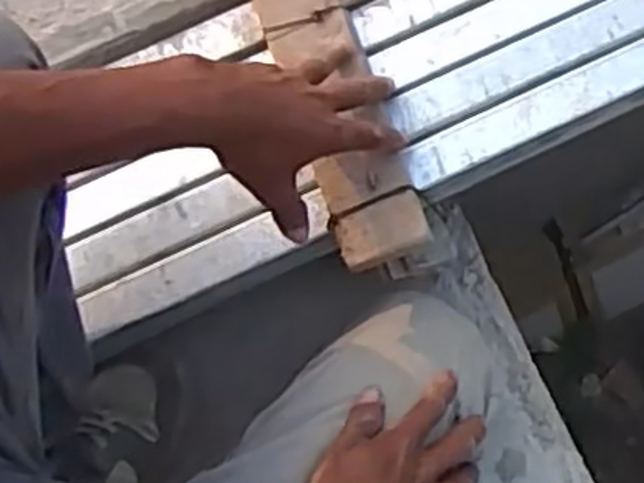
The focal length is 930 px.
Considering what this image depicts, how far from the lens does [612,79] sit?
686 millimetres

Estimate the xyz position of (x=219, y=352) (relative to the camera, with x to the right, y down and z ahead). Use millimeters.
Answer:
(-84, 96, 871)

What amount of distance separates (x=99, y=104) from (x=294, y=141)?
0.441 feet

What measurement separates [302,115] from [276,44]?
0.469 ft

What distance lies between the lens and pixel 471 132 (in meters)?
0.706

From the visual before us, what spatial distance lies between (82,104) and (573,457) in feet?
1.669

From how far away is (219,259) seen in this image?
0.737 meters

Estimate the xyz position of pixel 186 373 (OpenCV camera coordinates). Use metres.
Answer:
(-0.107, 0.110, 0.848)

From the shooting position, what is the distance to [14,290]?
23.46 inches

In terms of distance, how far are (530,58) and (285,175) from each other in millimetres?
230

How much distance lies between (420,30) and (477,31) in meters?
0.046

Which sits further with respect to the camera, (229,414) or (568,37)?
(229,414)

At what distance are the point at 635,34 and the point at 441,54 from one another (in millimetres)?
154

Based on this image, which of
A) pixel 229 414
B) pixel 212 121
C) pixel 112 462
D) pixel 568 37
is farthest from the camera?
pixel 229 414

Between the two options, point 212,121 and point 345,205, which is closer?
point 212,121

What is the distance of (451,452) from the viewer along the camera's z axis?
661mm

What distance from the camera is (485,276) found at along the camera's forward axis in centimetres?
84.0

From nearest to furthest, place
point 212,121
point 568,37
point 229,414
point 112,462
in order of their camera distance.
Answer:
point 212,121 → point 568,37 → point 112,462 → point 229,414

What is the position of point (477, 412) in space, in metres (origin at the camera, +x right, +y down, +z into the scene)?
(0.122, 0.133, 0.725)

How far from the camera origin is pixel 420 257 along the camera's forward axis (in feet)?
2.539

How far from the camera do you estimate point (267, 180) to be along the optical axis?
60.4 centimetres

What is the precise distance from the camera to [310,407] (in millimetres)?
695
